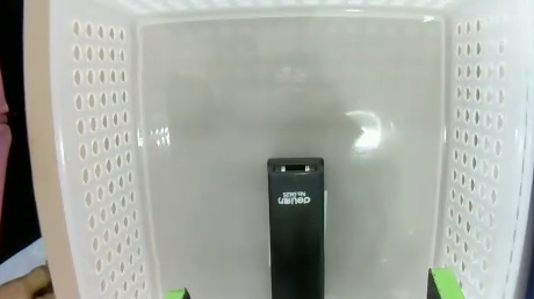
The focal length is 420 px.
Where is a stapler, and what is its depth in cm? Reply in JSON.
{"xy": [296, 262], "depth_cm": 21.4}
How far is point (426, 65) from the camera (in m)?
0.233
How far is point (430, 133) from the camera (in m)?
0.242
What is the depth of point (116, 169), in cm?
22.1
